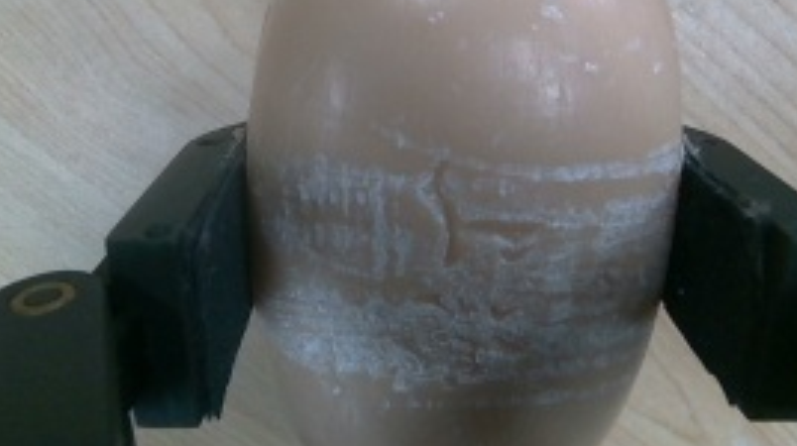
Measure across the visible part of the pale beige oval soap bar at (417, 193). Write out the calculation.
Real size ≈ 5.4 cm
Edge pixels: (251, 193), (673, 193)
Apparent size = 673 − 251 = 422 px
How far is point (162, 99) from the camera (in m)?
0.122
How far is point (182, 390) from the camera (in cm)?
7.1
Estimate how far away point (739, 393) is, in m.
0.076
